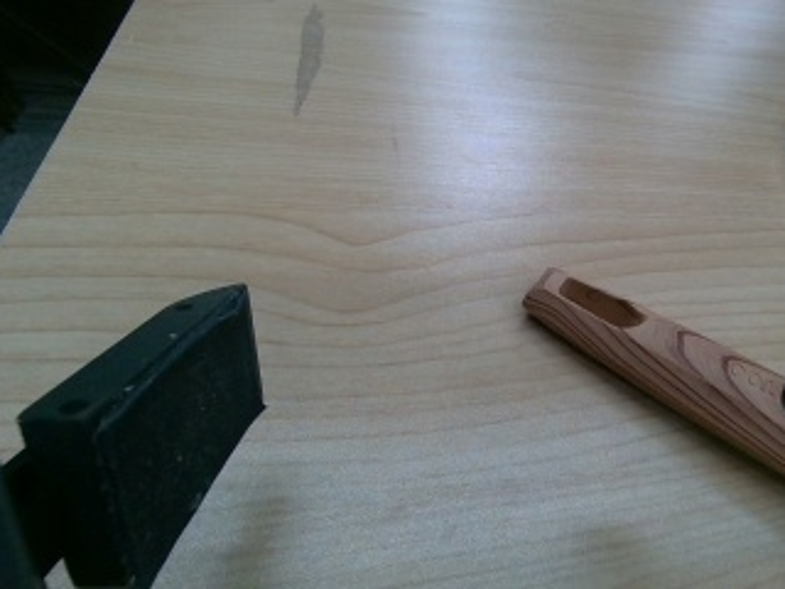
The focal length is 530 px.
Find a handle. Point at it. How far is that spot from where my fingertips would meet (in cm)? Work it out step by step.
Where the fingertips would meet: pixel (513, 304), depth ≈ 11.2 cm
Handle: pixel (695, 374), depth ≈ 13.1 cm
Forward = object depth - fingertip depth = 13.1 - 11.2 = 1.9 cm
Right of the fingertips ≈ 4.7 cm
Down from the fingertips ≈ 1.8 cm
Total distance = sqrt(forward^2 + right^2 + down^2) = sqrt(1.9^2 + 4.7^2 + 1.8^2) = 5.4 cm
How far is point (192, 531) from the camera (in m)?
0.103
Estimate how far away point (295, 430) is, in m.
0.120
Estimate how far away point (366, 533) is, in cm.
10.8
